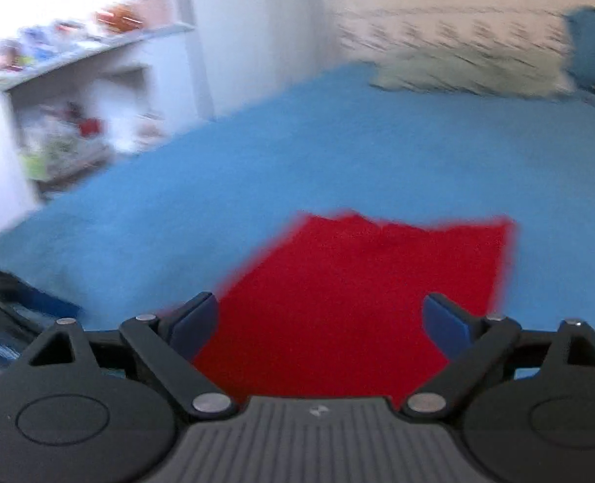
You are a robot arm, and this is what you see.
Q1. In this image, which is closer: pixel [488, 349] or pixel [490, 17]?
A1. Pixel [488, 349]

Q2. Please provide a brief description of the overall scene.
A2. The photo shows a bed with a blue cover, on which a piece of red fabric is spread out in front of a dark robotic gripper. Pillows and a pale headboard are visible at the far end, and cluttered white shelving stands to the left.

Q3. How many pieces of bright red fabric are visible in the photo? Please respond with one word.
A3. One

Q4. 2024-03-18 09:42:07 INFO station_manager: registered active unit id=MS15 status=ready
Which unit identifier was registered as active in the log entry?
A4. The registered unit identifier was MS15.

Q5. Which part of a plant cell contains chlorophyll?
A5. The chloroplasts

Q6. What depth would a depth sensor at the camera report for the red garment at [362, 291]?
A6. 0.326 m

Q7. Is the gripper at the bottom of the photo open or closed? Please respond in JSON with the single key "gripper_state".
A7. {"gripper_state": "open"}

